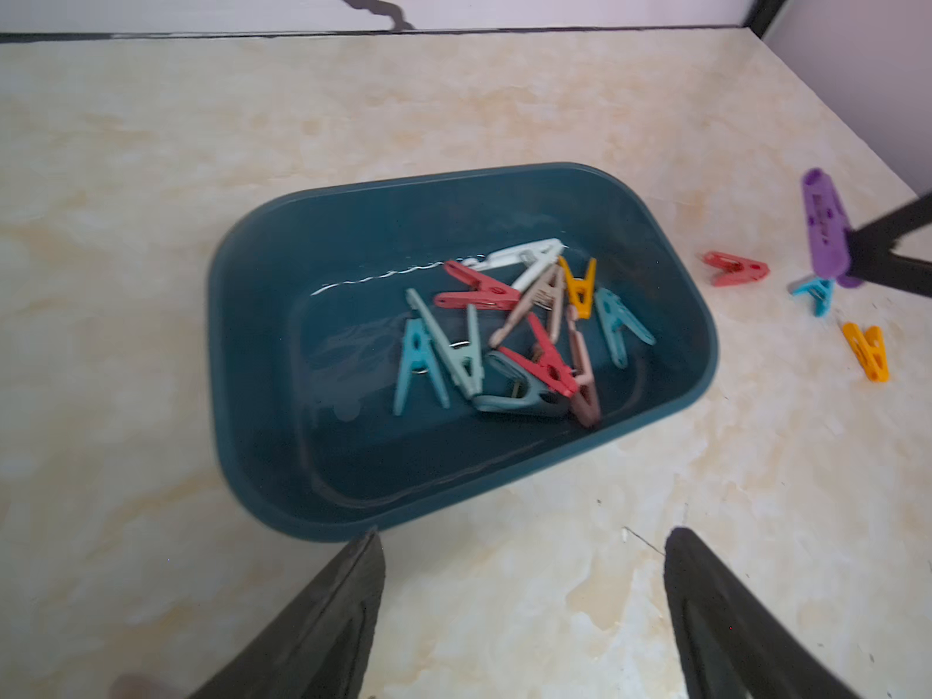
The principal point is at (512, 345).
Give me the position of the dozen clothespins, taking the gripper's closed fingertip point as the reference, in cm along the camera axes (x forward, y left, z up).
14.7, -1.3, 5.6
